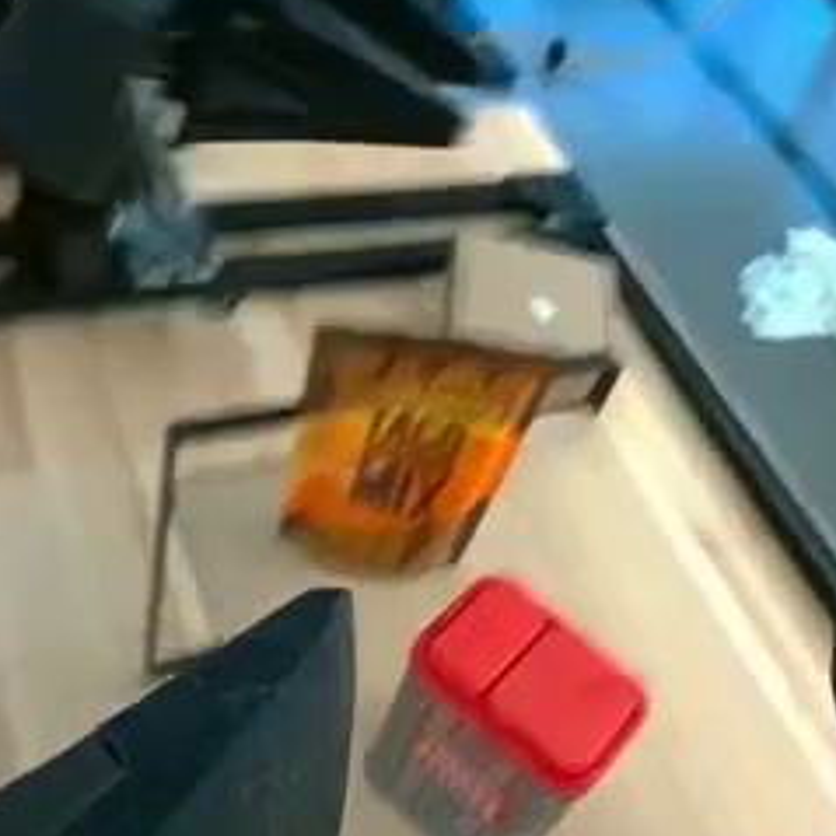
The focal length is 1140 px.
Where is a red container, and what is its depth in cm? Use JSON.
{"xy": [519, 711], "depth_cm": 32.0}
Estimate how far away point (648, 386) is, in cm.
77.9
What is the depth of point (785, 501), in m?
0.728
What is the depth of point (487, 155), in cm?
88.5
